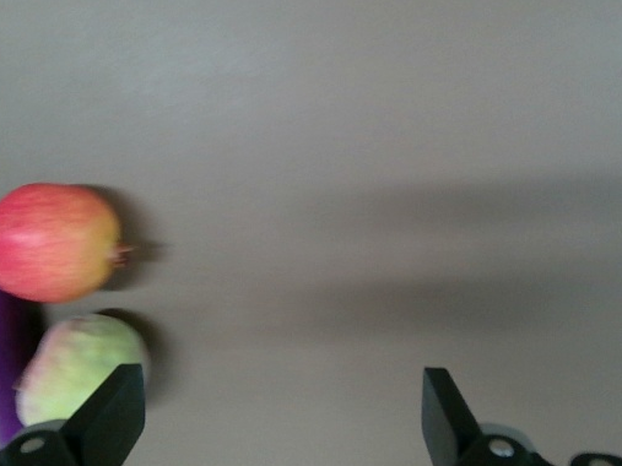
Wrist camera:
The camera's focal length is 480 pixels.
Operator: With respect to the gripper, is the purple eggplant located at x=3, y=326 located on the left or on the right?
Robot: For the purple eggplant located at x=3, y=326, it's left.
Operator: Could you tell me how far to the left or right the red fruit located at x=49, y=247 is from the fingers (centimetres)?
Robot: Just about 14.6 cm to the left.
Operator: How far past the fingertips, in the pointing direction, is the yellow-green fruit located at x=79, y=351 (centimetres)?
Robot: Roughly 13.0 cm.
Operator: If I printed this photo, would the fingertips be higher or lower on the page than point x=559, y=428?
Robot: In the photo, the fingertips appear higher than point x=559, y=428.
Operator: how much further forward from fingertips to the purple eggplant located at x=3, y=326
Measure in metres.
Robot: Roughly 0.158 m ahead of the tips.
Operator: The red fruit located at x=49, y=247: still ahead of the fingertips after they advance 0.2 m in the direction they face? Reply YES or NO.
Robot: NO
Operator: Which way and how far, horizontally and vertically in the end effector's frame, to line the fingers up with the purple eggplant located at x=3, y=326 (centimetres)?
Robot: Aligning the claw with the purple eggplant located at x=3, y=326 in the gripper frame takes 20.5 cm to the left and 4.2 cm down.
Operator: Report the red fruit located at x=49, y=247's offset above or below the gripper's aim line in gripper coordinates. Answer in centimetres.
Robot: The up/down offset of the red fruit located at x=49, y=247 from the tool axis, in the end effector's frame, is 2.2 cm up.
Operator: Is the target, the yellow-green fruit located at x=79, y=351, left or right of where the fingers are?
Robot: Left, as far as I can tell.
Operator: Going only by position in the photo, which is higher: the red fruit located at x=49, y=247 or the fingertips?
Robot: In the photo, the red fruit located at x=49, y=247 appears higher than the fingertips.
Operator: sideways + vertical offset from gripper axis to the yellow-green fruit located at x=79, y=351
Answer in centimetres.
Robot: You'd move 13.9 cm to the left and 4.7 cm down.
